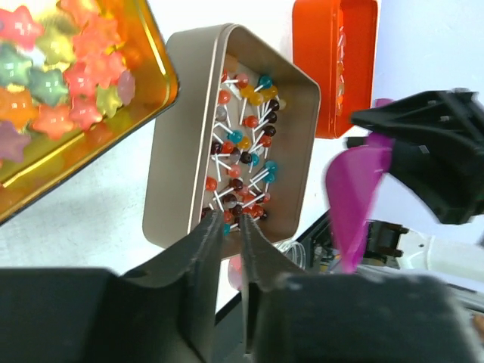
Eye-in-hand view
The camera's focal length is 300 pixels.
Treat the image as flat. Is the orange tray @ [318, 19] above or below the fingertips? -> above
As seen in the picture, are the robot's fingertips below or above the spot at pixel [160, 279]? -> above
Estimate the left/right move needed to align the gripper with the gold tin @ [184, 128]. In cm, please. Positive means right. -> -3.8
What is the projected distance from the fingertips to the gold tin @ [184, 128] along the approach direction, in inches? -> 3.5
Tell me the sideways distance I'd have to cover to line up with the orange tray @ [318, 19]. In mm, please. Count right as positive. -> 95
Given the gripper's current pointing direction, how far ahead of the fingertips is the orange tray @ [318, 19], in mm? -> 300
